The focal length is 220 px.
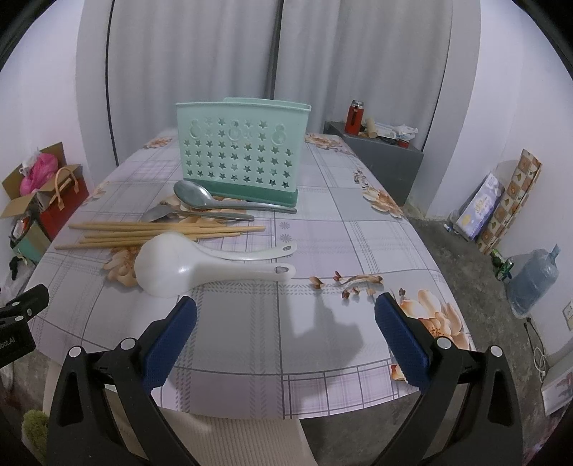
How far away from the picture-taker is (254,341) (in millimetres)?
173

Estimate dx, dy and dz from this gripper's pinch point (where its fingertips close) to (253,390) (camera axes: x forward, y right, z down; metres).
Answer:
(0.010, -0.025, 0.084)

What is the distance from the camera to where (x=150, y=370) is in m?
0.056

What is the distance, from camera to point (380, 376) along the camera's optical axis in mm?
150

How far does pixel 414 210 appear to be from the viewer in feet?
4.428

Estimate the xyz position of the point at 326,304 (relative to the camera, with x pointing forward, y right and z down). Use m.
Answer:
(0.208, 0.042, 0.068)

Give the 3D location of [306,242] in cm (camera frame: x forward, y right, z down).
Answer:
(27.6, 2.8, 0.9)

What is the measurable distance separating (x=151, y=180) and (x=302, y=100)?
1021mm

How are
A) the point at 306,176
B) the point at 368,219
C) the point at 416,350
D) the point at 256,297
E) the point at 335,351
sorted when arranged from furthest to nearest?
1. the point at 306,176
2. the point at 368,219
3. the point at 256,297
4. the point at 335,351
5. the point at 416,350

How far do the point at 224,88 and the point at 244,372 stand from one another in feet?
4.110

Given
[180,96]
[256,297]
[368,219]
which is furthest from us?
[180,96]

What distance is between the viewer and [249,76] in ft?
3.229

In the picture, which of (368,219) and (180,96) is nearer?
(368,219)

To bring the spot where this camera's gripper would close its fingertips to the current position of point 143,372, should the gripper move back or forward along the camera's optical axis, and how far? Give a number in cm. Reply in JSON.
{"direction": "back", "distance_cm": 7.6}

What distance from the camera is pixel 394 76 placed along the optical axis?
1.047 m

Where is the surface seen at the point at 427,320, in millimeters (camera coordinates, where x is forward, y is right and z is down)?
(189, 155, 92)

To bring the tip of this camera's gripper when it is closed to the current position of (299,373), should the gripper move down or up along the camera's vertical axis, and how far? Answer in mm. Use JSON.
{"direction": "down", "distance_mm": 76}

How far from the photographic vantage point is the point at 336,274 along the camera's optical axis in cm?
24.0

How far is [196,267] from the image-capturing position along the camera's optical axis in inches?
8.84

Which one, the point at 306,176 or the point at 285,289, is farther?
the point at 306,176

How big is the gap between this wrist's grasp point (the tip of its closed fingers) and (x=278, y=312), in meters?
0.078

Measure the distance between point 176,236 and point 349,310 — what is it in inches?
7.96

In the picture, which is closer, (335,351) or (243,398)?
(243,398)

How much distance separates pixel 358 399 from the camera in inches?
5.34

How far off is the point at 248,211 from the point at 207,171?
0.294 ft

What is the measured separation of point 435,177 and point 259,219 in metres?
1.412

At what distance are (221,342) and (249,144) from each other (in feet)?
0.783
